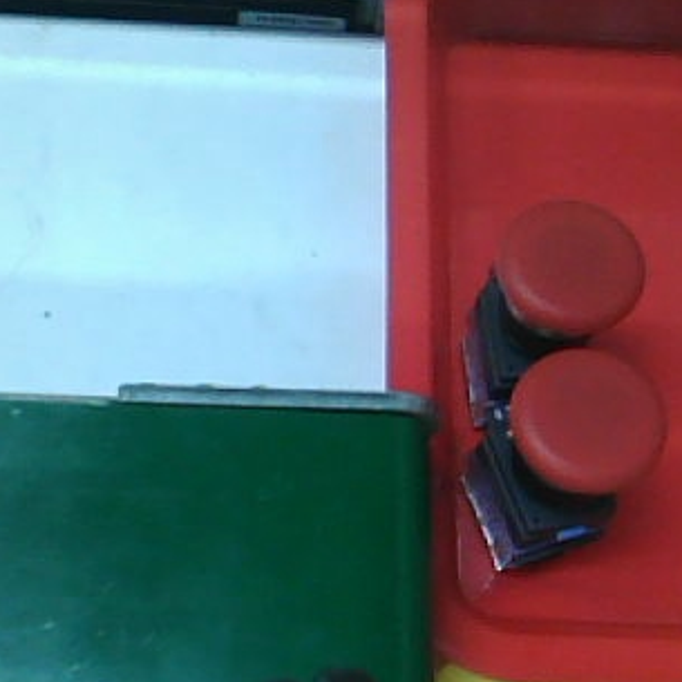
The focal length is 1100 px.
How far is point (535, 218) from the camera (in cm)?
28.7
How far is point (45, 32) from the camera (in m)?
0.394
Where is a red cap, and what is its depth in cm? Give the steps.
Pixel: (569, 267)
Edges: (495, 268), (642, 268)
Size in pixels = 642 − 495 = 147 px
Real size ≈ 3.8 cm
Distance = focal length × real size / size in pixels = 1100 × 3.8 / 147 = 28.4 cm
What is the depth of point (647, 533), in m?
0.337
